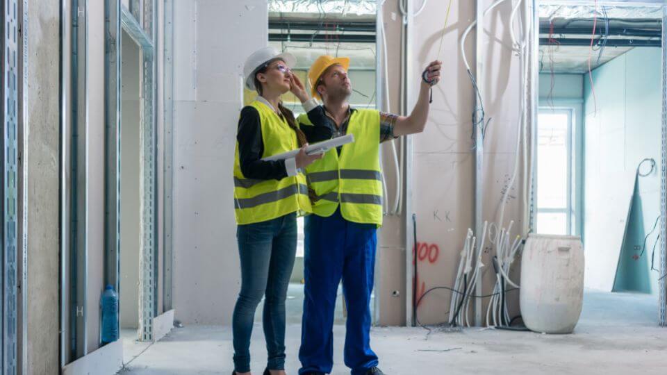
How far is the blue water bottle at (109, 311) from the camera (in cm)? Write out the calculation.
Edge pixels: (109, 284), (109, 343)
Actual size ≈ 24.4 cm
Apparent size = 343 - 284 = 59 px
Focal length ≈ 640 px
Distance from the camera = focal length · actual size / apparent size = 640 · 24.4 / 59 = 264.7 cm
